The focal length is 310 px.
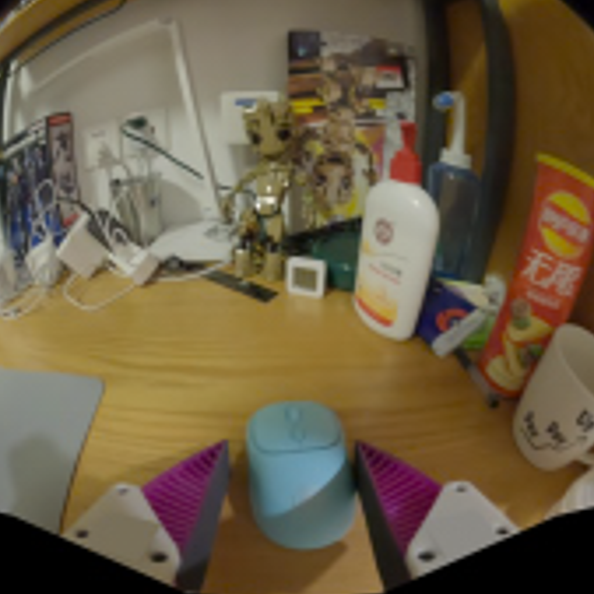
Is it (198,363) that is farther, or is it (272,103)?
(272,103)

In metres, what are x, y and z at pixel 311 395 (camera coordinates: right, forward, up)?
(0.012, 0.237, -0.078)

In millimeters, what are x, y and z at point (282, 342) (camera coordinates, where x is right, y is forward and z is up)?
(-13, 293, -43)

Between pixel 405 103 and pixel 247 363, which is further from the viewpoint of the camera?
pixel 405 103

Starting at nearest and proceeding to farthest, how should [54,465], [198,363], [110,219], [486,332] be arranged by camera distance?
[54,465]
[198,363]
[486,332]
[110,219]

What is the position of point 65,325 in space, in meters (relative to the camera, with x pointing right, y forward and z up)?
(-0.294, 0.307, -0.028)

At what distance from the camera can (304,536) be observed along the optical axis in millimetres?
127

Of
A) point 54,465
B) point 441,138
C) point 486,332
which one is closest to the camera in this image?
point 54,465

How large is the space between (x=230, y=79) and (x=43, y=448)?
1.801 feet

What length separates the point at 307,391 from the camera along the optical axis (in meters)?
0.240

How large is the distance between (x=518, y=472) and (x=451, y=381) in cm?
11.1

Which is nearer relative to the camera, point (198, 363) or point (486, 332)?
point (198, 363)

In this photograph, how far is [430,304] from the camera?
310 millimetres

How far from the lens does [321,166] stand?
42.8 centimetres

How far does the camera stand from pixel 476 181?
1.034 feet

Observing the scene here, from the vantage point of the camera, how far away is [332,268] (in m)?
0.368

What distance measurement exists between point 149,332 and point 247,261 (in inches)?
6.10

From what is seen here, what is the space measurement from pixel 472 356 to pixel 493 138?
259 mm

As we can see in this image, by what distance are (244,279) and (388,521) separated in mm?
339

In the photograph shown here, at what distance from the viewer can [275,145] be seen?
14.32 inches

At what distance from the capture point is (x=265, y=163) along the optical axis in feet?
1.266

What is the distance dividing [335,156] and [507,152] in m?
0.248

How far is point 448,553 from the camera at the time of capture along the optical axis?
0.057 metres
